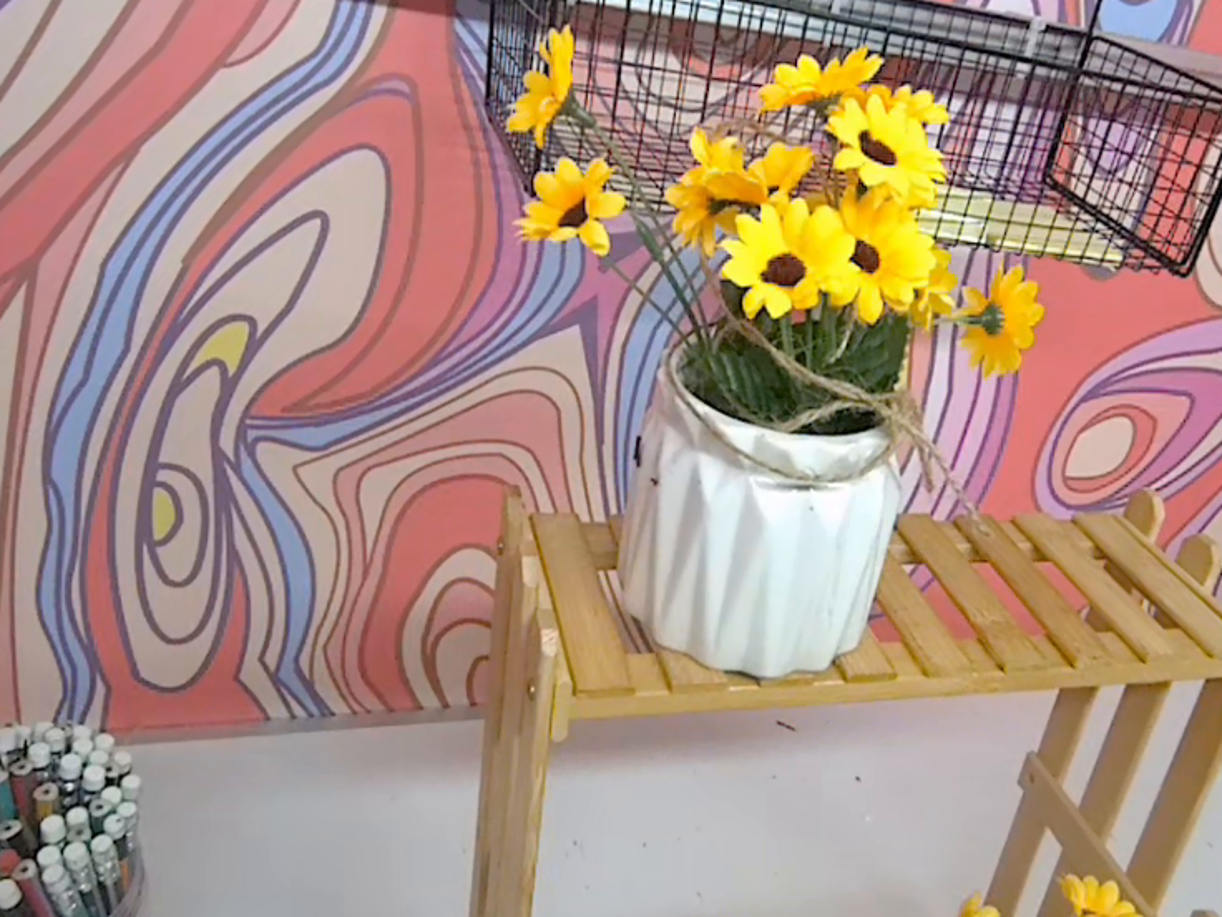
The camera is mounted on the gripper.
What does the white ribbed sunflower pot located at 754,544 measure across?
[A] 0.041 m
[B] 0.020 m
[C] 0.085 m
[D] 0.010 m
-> C
